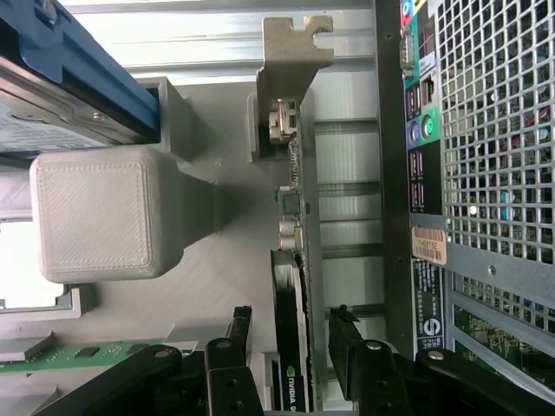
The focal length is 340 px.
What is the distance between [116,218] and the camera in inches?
2.79

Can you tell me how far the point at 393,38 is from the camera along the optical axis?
0.652 ft

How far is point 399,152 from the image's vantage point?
0.201 metres

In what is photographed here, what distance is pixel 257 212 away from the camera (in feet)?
0.696

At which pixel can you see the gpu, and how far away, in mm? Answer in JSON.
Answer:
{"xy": [291, 365], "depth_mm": 140}

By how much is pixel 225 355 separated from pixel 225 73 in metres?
0.176

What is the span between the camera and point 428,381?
9.1 centimetres

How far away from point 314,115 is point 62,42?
0.149m

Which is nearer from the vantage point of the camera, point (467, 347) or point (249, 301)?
point (467, 347)

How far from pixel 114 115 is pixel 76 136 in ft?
0.111

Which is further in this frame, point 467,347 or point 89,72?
point 467,347

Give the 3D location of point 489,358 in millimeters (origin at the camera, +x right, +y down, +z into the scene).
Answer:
(102, 71, 163)

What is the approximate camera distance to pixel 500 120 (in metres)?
0.122

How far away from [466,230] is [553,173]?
51mm

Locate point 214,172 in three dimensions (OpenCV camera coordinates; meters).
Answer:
(-0.038, -0.025, 0.211)

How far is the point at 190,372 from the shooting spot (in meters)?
0.096

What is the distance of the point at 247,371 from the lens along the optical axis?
8.6 centimetres

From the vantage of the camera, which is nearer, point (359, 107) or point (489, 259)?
point (489, 259)
